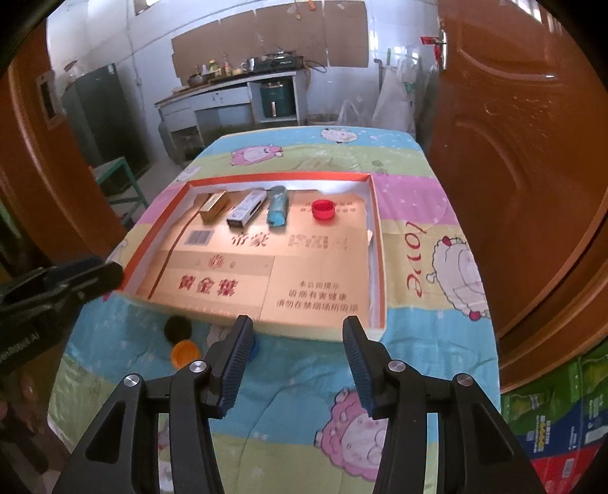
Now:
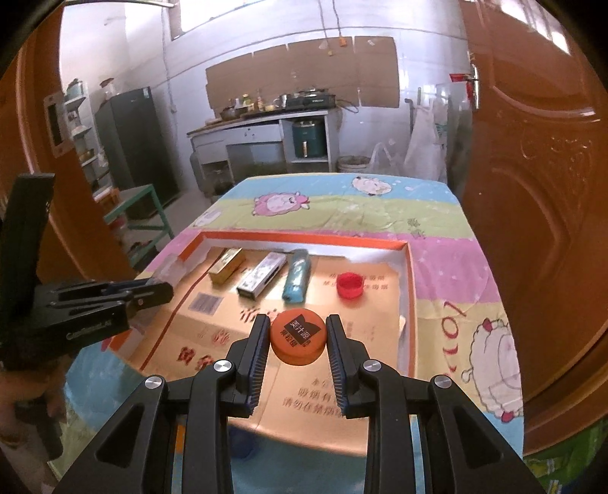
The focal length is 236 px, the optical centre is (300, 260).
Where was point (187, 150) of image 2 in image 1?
[155, 120]
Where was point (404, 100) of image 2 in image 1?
[373, 60]
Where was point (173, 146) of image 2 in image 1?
[140, 118]
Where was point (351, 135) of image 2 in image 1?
[319, 93]
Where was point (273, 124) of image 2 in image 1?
[241, 87]
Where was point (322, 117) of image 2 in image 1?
[290, 77]
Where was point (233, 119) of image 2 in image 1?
[201, 85]
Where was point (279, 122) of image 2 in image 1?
[247, 84]
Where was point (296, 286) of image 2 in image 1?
[278, 212]
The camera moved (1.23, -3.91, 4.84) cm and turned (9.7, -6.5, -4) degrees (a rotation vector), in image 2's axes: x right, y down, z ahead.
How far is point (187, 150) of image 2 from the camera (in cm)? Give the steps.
Same point in image 1: (155, 120)
Lens distortion: too large to triangulate
Depth ≈ 233.1 cm
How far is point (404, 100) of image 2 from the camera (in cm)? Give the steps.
Same point in image 1: (373, 60)
Lens distortion: too large to triangulate
Depth ≈ 144.7 cm
